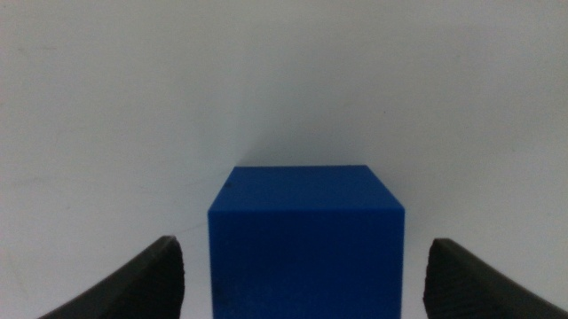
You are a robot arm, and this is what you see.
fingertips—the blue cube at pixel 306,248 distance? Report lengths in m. 0.014
